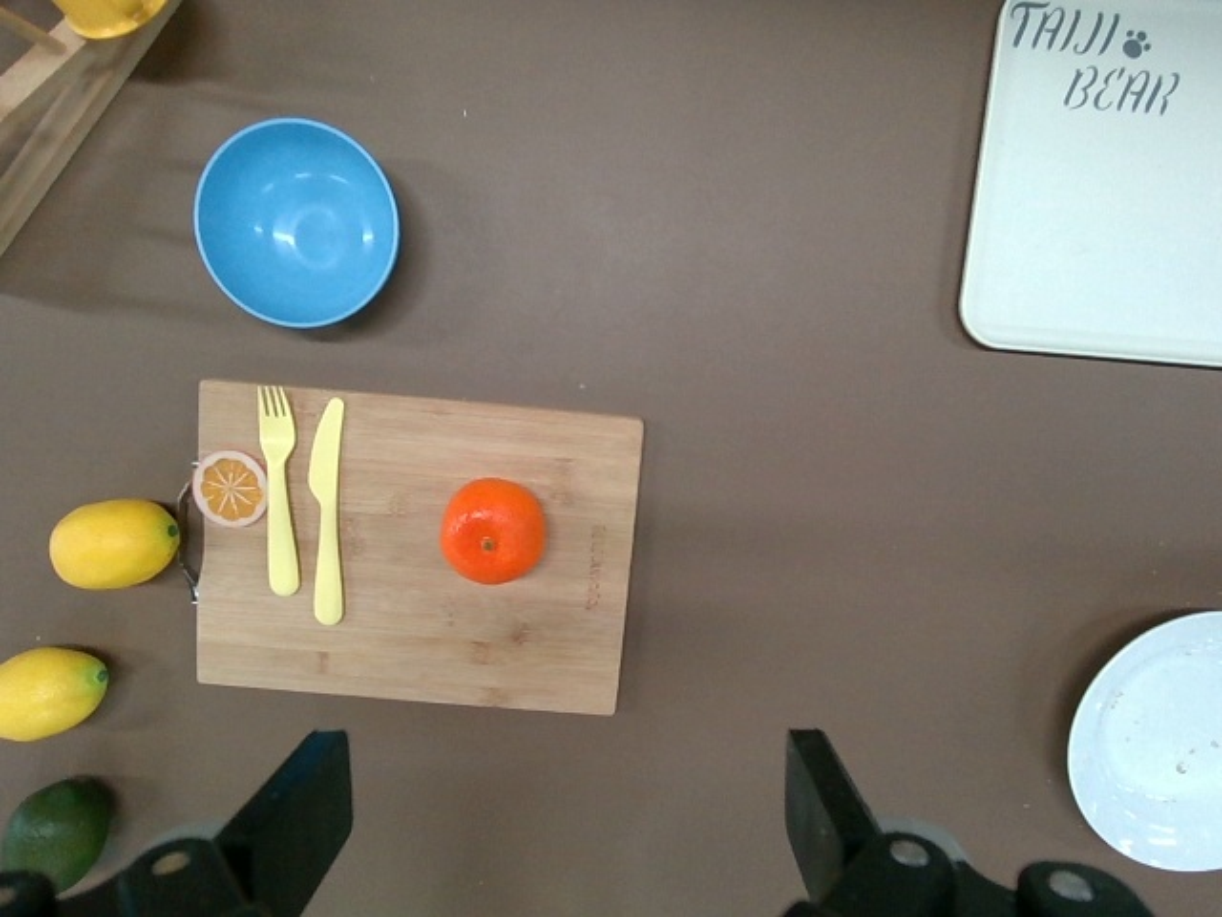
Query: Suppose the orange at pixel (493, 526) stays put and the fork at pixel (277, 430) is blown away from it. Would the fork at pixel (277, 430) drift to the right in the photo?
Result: no
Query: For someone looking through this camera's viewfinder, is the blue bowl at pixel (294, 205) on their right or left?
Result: left
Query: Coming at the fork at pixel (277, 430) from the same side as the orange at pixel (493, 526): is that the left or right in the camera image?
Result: right
